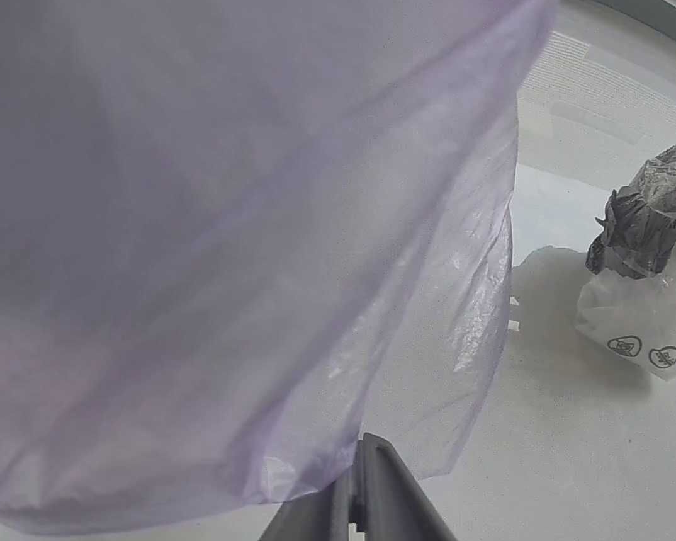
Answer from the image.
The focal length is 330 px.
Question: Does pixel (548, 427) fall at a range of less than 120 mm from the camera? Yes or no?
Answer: No.

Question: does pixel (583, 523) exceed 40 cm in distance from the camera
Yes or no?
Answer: No.

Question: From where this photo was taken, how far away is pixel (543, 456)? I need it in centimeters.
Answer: About 20.9 cm.

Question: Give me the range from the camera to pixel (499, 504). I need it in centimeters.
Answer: About 19.5 cm.

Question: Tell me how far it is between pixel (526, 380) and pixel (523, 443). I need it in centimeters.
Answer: About 5.1 cm.

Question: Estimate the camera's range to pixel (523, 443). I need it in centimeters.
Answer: About 21.6 cm.

